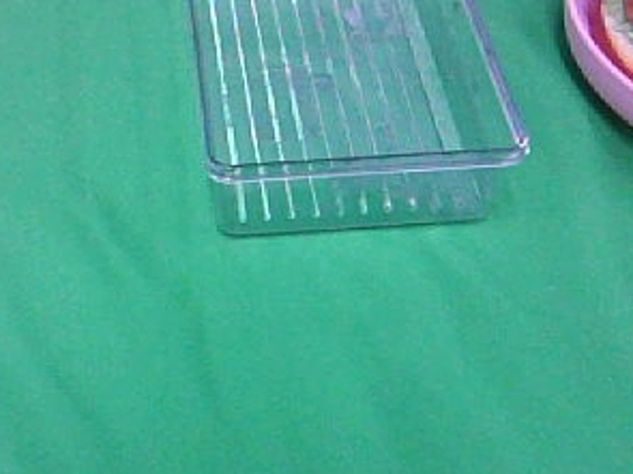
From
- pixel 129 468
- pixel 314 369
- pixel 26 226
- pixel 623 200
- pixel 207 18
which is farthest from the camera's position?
pixel 207 18

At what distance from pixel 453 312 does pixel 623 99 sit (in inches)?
5.54

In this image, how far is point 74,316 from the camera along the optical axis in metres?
0.43

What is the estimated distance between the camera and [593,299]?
457 mm

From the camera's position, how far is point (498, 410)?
418 millimetres

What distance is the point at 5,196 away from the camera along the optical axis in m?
0.46

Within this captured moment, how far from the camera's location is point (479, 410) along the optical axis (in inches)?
16.40

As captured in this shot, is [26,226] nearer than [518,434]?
No

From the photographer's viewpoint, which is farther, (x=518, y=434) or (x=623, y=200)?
(x=623, y=200)

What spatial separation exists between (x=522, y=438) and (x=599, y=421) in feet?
0.10

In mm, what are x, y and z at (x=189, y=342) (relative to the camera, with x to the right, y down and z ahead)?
(-51, 42, 423)

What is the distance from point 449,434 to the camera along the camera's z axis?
409 mm

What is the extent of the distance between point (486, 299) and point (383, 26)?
175 millimetres

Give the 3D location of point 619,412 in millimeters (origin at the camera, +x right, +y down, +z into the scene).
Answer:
(115, 67, 423)

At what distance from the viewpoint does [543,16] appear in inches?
22.55

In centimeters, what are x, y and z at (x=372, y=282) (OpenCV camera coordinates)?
(2.3, 1.9, 45.1)

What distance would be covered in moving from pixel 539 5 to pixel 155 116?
219 millimetres

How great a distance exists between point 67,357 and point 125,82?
0.526ft

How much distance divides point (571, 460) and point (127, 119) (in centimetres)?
24.8

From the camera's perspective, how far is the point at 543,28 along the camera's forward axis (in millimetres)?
566

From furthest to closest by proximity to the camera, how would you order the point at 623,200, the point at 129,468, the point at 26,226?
the point at 623,200 → the point at 26,226 → the point at 129,468

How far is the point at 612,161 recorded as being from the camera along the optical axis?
50.8 cm

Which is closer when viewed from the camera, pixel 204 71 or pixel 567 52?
pixel 204 71
